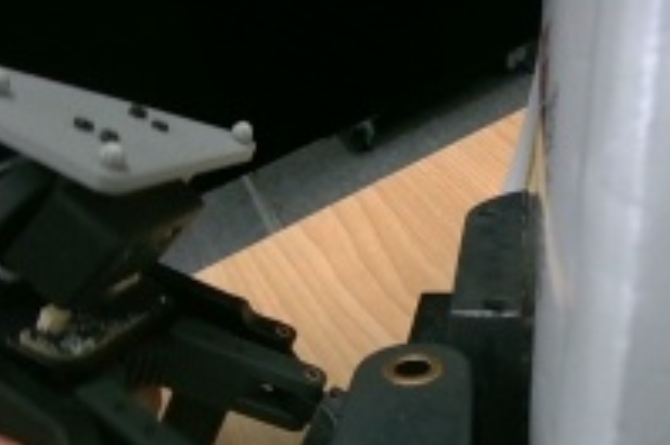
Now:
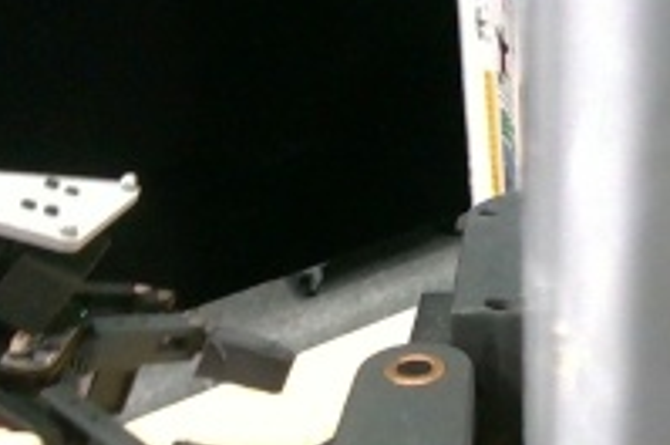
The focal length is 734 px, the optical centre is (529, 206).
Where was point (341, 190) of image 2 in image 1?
[382, 35]
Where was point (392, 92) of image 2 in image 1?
out of view
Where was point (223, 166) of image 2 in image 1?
[256, 20]
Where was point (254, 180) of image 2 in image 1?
[290, 32]
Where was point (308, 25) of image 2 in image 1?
out of view
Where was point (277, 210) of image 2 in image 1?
[319, 63]
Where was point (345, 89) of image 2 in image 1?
out of view
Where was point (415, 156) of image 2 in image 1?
out of view
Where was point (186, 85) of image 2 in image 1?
out of view
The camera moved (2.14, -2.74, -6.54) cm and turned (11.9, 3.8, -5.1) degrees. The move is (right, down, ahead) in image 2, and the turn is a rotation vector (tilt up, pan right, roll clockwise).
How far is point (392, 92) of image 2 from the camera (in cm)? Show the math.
Match in image 1: out of view, so can't triangulate
Depth by eye ≈ 141.1 cm
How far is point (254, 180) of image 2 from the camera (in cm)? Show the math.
Match in image 1: (290, 32)
Lens distortion: small
With the camera's turn undone = (290, 32) rotated by (-11.9, -3.8, 5.1) degrees = (253, 163)
Parallax in y = 163 - 180 = -17 px
Pixels from centre = 163 - 206 = -43 px
Depth = (focal length * move down - pixels from centre * move ahead) / parallax = (734 * (-2.74) - (-43) * (-6.54)) / (-17) = (-2011.16 - 281.22) / (-17) = -2292.38 / (-17) = 134.8 cm
